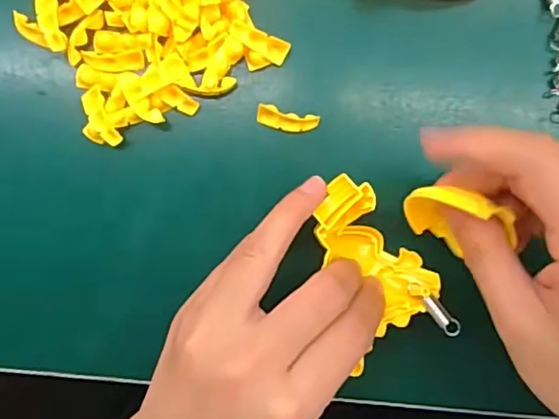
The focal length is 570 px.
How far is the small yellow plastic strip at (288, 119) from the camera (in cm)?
26.9
